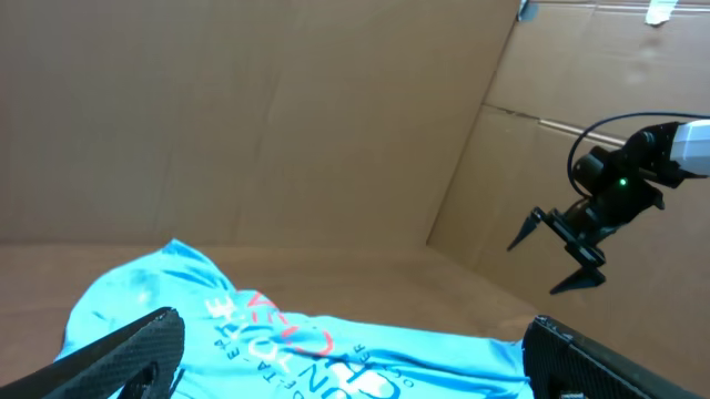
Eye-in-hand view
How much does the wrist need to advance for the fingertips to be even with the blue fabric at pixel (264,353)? 24.2 cm.
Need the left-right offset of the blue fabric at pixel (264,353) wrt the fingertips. Left 11.2 cm.
